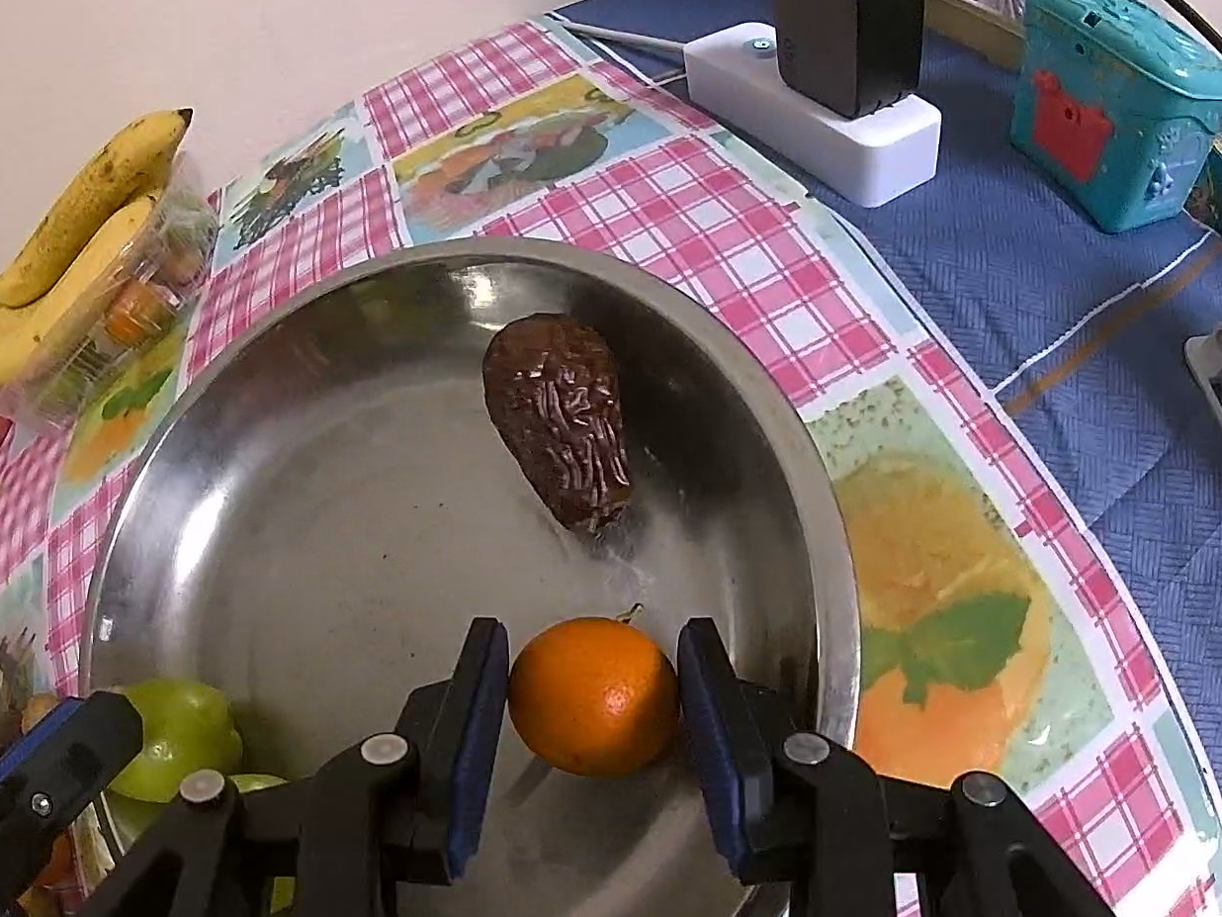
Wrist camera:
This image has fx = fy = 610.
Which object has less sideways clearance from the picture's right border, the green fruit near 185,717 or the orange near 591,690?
The orange
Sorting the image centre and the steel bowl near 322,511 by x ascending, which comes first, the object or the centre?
The object
